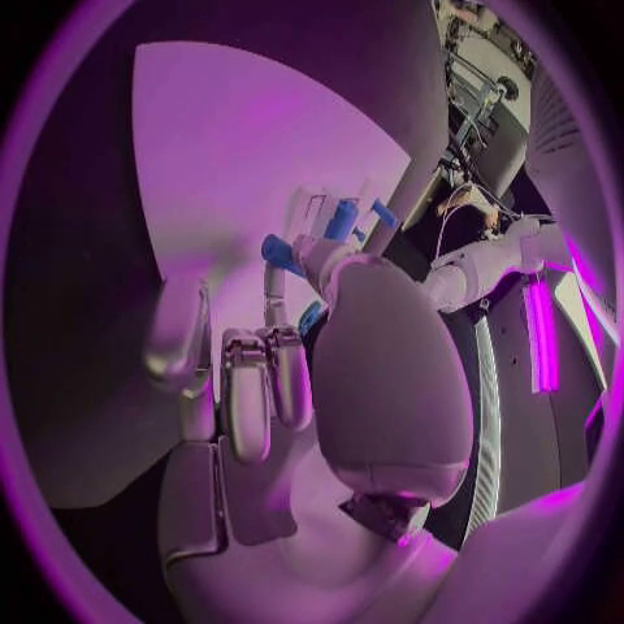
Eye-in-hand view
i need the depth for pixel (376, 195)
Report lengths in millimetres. roughly 241 millimetres
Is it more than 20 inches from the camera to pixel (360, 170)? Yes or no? no
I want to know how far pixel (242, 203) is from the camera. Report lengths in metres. roughly 0.101 metres
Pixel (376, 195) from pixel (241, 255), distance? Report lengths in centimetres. roughly 22.5 centimetres
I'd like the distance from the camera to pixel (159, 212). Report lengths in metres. roughly 0.064 metres
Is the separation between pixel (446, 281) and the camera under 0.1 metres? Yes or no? no
